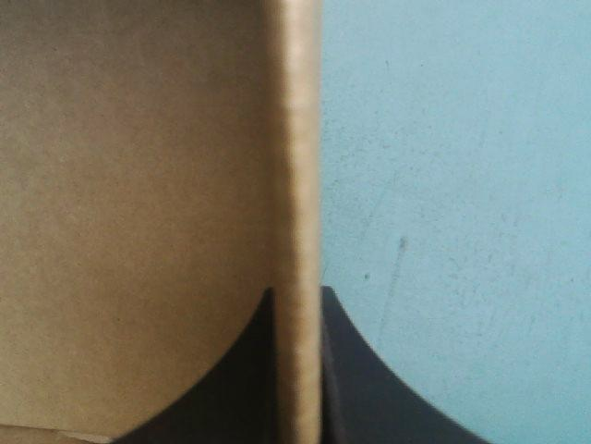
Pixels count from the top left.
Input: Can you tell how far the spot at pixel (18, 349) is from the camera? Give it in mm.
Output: 167
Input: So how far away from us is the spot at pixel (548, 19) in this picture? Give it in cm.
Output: 37.6
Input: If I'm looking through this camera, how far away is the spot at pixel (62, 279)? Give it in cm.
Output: 15.8
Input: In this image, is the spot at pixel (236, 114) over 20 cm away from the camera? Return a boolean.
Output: false
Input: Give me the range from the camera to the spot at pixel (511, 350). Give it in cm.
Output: 33.8
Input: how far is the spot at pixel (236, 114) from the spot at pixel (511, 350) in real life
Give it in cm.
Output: 29.9
